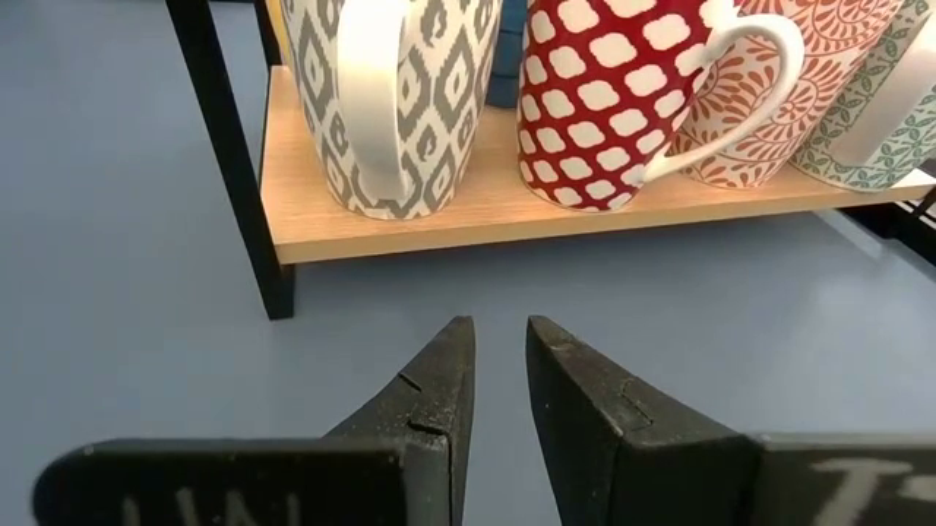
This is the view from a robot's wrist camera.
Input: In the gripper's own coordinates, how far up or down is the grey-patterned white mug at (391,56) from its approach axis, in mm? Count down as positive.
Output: -64
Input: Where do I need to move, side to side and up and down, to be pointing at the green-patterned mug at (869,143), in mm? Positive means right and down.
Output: [200, -27]
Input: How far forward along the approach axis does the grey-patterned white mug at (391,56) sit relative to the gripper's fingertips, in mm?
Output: 62
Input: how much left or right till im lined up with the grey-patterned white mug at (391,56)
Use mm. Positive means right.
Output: -34
